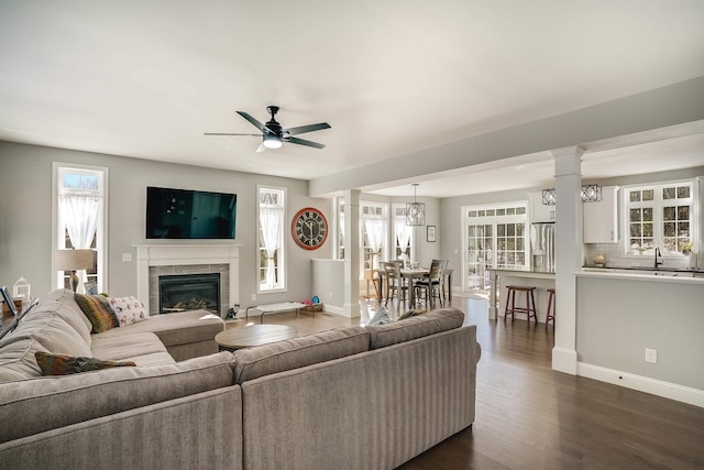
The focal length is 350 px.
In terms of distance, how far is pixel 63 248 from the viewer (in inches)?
193

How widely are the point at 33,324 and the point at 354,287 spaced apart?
186 inches

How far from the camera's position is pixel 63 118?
3701 mm

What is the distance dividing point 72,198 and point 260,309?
10.4 ft

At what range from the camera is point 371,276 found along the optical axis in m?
9.05

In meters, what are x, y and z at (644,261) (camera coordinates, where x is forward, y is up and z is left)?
(6.60, -0.49, -5.45)

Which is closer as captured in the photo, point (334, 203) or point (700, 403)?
point (700, 403)

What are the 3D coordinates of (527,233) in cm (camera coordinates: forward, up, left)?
(835, 3, -415)

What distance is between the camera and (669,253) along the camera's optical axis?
248 inches

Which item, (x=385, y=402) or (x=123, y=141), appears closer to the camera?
(x=385, y=402)

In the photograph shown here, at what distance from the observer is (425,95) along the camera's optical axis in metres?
3.15

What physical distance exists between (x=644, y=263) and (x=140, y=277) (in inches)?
345

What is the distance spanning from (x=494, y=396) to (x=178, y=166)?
218 inches

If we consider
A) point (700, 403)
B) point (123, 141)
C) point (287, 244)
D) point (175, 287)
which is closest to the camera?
point (700, 403)

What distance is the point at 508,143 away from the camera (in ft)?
13.2

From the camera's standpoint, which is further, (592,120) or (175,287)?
(175,287)

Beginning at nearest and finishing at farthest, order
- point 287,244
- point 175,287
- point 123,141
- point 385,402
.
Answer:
point 385,402 → point 123,141 → point 175,287 → point 287,244

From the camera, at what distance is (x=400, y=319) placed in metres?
2.57

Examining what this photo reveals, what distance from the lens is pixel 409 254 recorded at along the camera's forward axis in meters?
9.88

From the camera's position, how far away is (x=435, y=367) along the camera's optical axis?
2.27 m

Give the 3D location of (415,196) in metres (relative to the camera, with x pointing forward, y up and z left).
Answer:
(9.05, 0.99, -1.62)

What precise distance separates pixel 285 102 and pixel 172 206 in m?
3.34

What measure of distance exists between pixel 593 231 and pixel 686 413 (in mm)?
4991
